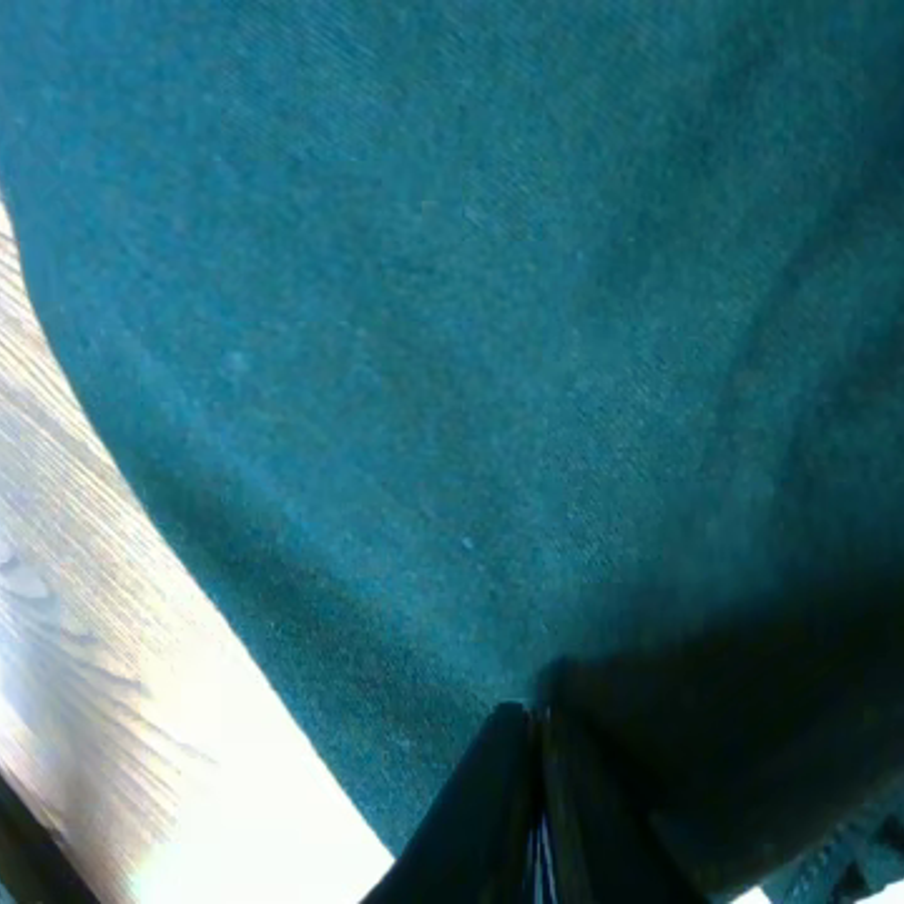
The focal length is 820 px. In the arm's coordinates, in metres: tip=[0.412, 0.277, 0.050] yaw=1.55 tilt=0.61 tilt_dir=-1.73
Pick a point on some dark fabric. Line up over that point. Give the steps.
Dark fabric: at (711, 352)
Spot straight below the gripper: (656, 627)
Error right in the picture ≈ 0.000 m
Error up in the picture ≈ 0.039 m
Picture right, in the arm's axes = (cos(yaw), sin(yaw)) = (cos(1.55), sin(1.55)) = (0.021, 1.000)
Picture up, in the arm's axes = (-sin(yaw), cos(yaw)) = (-1.000, 0.021)
Move = error right × picture right + error up × picture up = 0.000 × (0.021, 1.000) + 0.039 × (-1.000, 0.021) = (-0.039, 0.001) m
Target = tip + move = (0.412, 0.277) + (-0.039, 0.001) = (0.373, 0.278) m
Length of the move = √((-0.039)² + 0.001²) = 0.039 m
Lined up before moving (within 0.02 m)? 0.039 ≥ 0.02, so no
